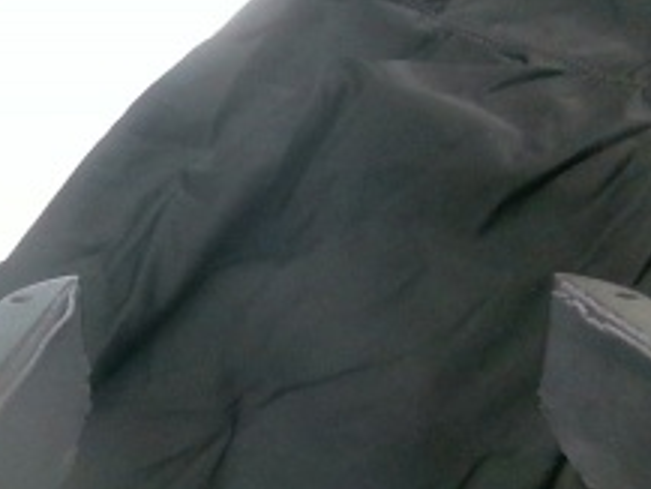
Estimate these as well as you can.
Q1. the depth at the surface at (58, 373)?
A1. 7.8 cm or so.

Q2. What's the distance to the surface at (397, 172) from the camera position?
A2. Close to 18.6 cm.

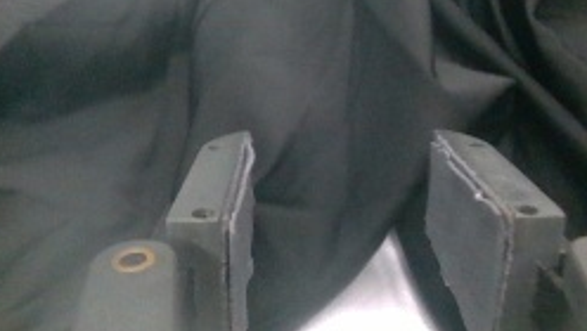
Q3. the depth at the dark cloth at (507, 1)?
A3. 13.4 cm or so.

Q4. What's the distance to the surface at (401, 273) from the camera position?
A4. Close to 12.0 cm.

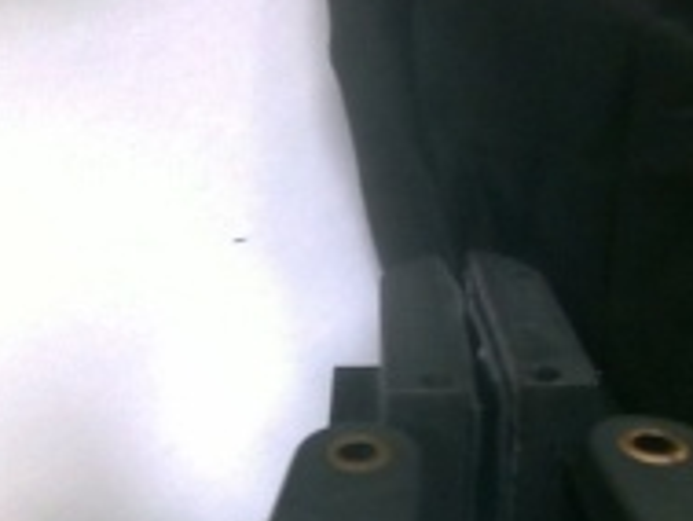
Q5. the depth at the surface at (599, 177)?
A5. 11.6 cm or so.

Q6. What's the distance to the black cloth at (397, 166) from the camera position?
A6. Close to 12.1 cm.

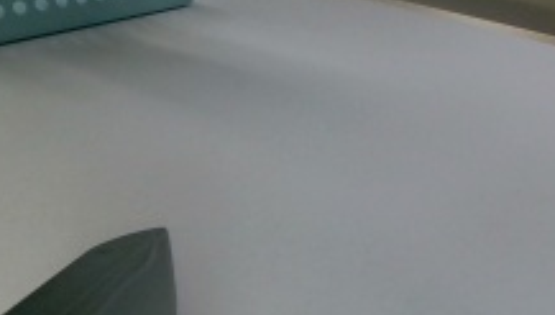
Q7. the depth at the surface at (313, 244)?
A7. 22.6 cm or so.

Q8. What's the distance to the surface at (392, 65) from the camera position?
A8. Close to 40.2 cm.

